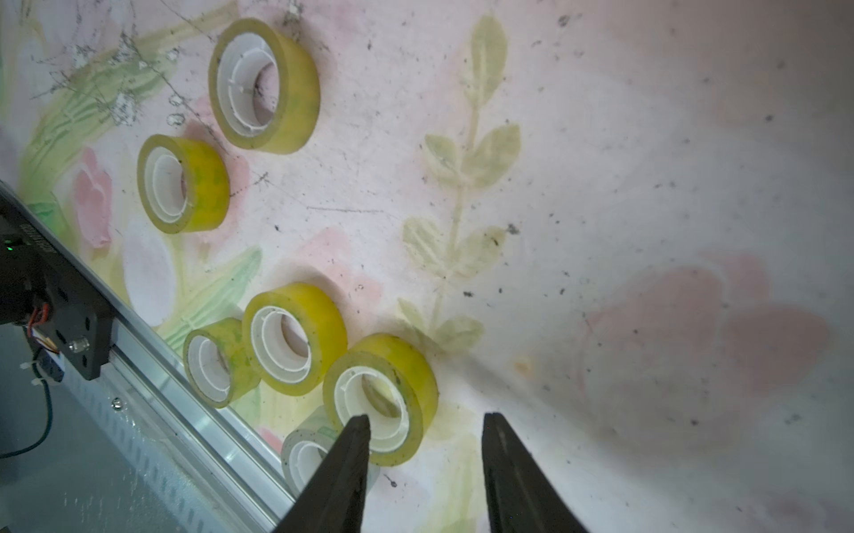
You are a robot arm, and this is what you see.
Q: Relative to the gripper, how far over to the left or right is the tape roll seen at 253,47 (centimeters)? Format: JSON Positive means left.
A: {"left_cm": 7.0}
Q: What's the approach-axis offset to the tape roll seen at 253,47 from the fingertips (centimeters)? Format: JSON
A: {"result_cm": 8.1}
